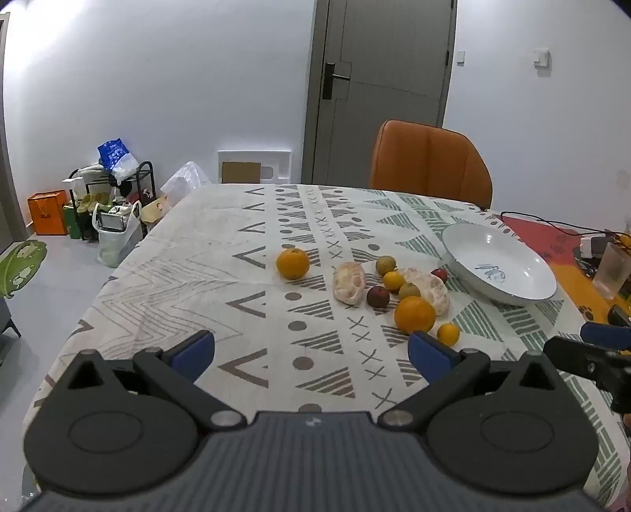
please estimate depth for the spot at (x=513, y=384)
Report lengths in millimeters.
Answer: 63 millimeters, roughly.
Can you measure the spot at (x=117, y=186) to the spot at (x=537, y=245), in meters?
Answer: Just about 2.093 meters.
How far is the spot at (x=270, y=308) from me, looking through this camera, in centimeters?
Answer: That's 30.8 centimeters.
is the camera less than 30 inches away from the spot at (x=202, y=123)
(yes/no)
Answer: No
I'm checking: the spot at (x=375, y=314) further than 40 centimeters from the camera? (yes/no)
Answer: No
